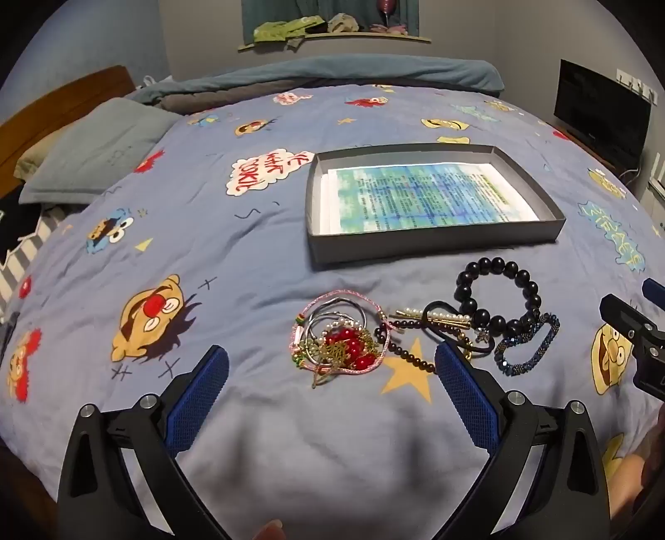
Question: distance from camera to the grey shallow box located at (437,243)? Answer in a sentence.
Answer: The estimated depth of the grey shallow box located at (437,243) from the camera is 22.3 cm.

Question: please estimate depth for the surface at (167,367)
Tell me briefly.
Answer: The depth of the surface at (167,367) is 17.4 cm.

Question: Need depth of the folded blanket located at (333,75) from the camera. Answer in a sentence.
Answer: From the viewpoint of this photo, the folded blanket located at (333,75) is 85.9 cm away.

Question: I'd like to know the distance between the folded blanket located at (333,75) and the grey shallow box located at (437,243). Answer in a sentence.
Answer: The 3D distance between the folded blanket located at (333,75) and the grey shallow box located at (437,243) comes to 105.1 cm.

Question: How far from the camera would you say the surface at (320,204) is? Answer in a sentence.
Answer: The distance from the camera to the surface at (320,204) is 30.5 cm.

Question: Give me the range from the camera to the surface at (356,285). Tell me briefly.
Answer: The surface at (356,285) sits 22.2 cm from the camera.

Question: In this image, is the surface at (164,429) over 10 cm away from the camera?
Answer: no

